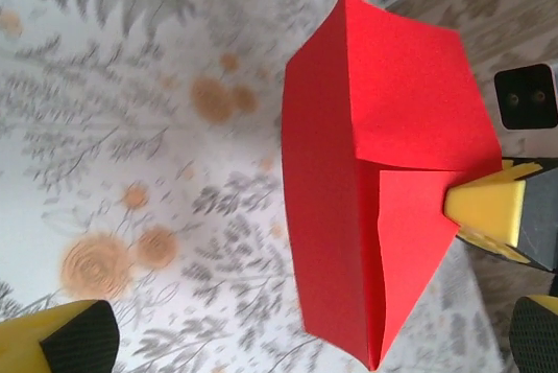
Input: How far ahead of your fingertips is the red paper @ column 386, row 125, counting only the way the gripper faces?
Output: Around 13.0 cm to go.
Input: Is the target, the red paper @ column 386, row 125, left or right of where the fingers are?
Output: The answer is right.
